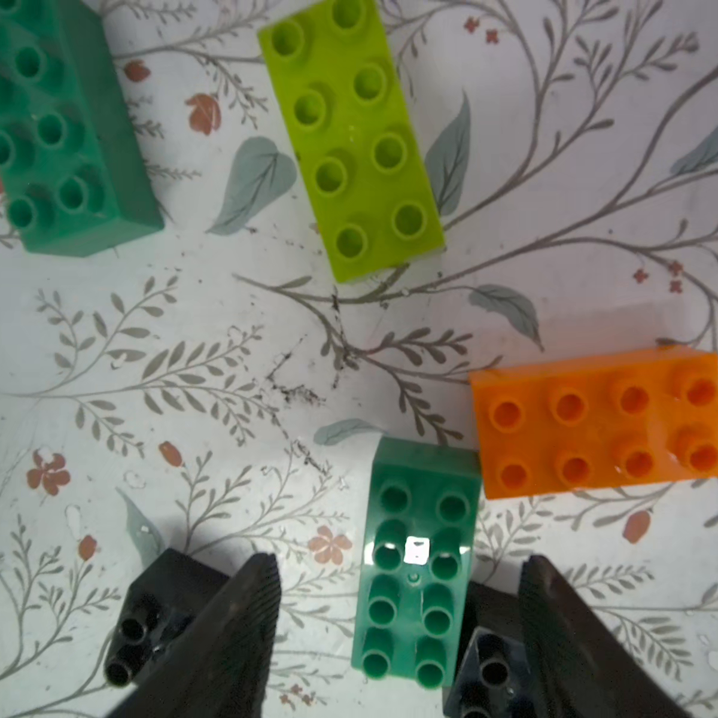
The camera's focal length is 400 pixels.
If this image were shown on a transparent display and viewed from its front, is the lime green lego brick at pixel (326, 51) to the left or right of the orange brick at pixel (597, 422)?
left

For a narrow frame that holds only half the photo, left or right, which half should go in so the orange brick at pixel (597, 422) is included?
right

In pixel coordinates where y counts downward from the top row, which of the orange brick at pixel (597, 422) or the lime green lego brick at pixel (326, 51) has the larger y value?
the orange brick

